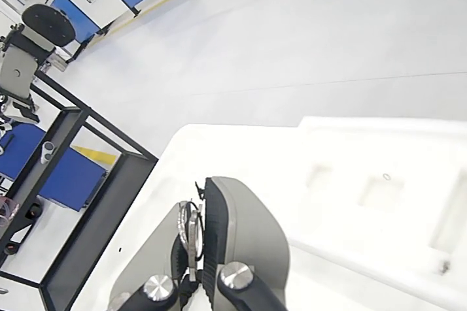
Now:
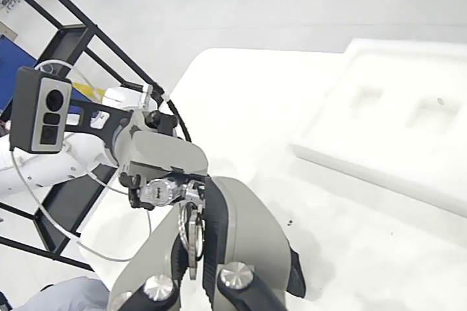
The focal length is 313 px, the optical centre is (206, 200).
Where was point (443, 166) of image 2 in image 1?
[393, 246]
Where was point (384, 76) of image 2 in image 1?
[335, 152]
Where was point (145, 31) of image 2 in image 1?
[150, 99]
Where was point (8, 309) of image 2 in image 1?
out of view
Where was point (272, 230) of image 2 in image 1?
moved
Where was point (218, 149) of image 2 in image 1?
hidden
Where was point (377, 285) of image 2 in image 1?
out of view
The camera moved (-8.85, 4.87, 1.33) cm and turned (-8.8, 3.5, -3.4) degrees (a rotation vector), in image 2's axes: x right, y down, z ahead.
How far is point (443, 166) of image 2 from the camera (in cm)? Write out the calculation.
Match in image 1: (393, 246)
Lens distortion: too large to triangulate
Depth by eye ≈ 34.9 cm
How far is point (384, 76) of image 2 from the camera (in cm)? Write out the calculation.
Match in image 1: (335, 152)
Lens distortion: too large to triangulate
Depth by eye ≈ 43.3 cm
